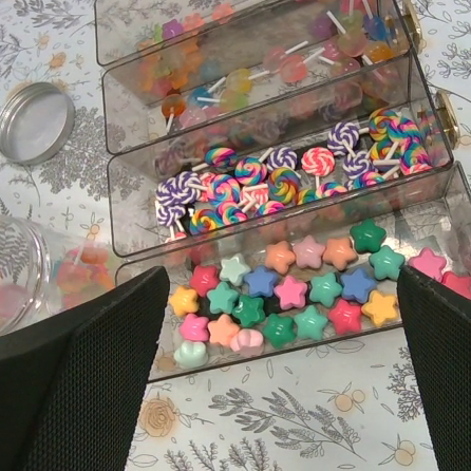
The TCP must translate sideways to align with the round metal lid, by 25 cm left.
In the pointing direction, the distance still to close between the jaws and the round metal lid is 26 cm.
